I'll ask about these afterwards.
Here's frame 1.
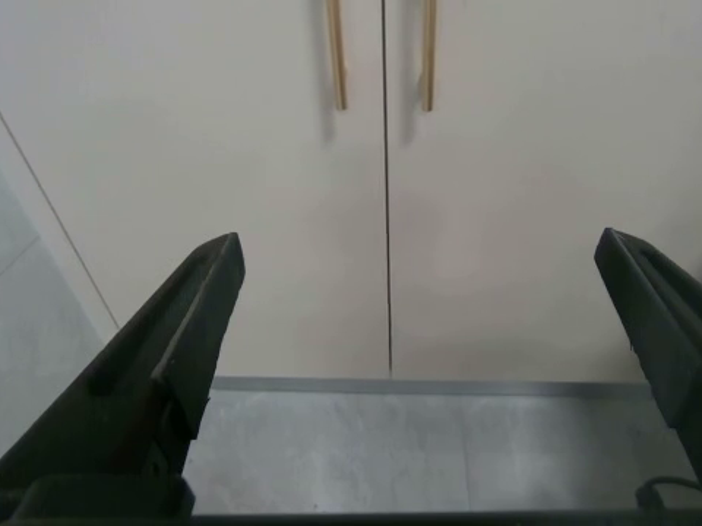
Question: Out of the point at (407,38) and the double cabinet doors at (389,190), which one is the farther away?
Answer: The double cabinet doors at (389,190).

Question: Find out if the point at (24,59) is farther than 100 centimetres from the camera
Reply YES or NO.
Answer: NO.

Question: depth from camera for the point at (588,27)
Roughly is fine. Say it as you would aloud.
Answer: Forty-two centimetres.

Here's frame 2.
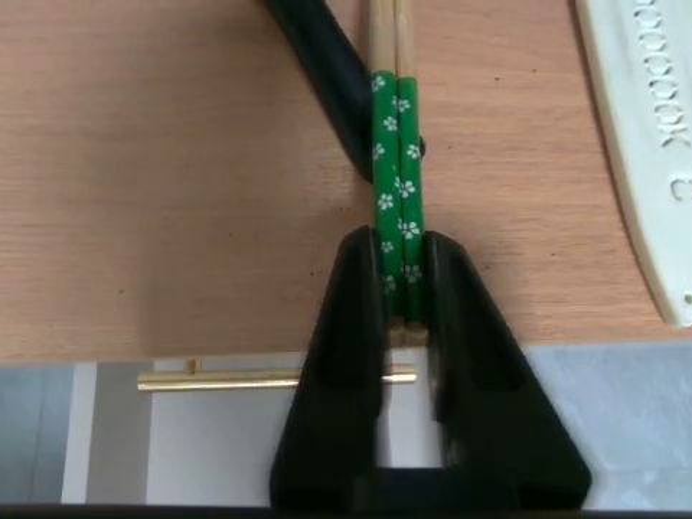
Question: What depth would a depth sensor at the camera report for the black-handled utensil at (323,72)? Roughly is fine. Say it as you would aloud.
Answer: Sixteen centimetres.

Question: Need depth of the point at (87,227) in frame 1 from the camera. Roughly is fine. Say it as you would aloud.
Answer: Sixty-two centimetres.

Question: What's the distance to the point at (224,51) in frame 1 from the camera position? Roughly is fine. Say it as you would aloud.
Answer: Forty-seven centimetres.

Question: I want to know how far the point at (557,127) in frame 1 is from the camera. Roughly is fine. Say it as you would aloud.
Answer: Forty-eight centimetres.

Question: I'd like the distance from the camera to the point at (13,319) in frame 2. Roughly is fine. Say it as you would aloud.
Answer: Fifteen centimetres.

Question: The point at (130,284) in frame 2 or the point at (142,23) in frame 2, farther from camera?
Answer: The point at (142,23) in frame 2.

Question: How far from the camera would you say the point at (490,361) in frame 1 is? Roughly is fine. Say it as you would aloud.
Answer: Seventy-three centimetres.

